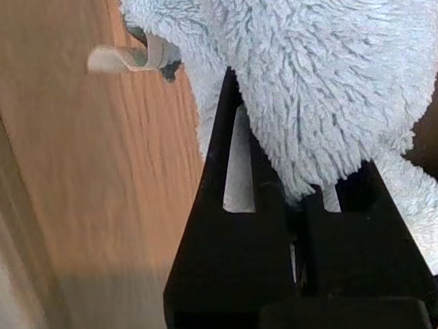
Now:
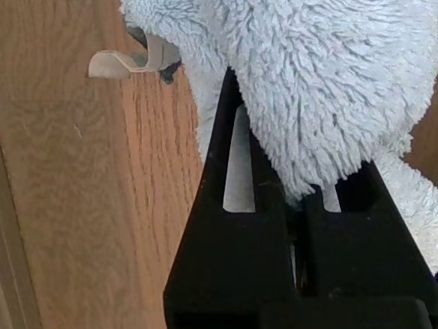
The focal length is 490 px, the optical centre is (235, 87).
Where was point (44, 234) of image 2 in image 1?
[39, 158]
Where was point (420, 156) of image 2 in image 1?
hidden
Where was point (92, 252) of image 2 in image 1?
[88, 173]
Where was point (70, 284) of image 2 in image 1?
[68, 204]
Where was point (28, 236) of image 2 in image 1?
[23, 159]
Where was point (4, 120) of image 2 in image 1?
out of view
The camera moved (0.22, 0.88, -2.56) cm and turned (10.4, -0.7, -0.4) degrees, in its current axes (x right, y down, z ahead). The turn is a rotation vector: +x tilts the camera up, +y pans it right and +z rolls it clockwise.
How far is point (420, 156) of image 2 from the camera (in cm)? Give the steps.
Match in image 1: hidden, so can't triangulate
Depth ~ 51.1 cm
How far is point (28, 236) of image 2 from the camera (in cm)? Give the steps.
Match in image 1: (23, 159)
Lens distortion: small
Without the rotation = (23, 159) rotated by (-10.4, 0.7, 0.4) degrees = (20, 251)
Shift in y = 251 - 236 = 15 px
Pixels from centre = 251 - 87 = 164 px
Depth = (focal length * move down - pixels from centre * move ahead) / shift = (490 * 0.88 - 164 * (-2.56)) / 15 = (431.2 - (-419.84)) / 15 = 851.04 / 15 = 56.7 cm
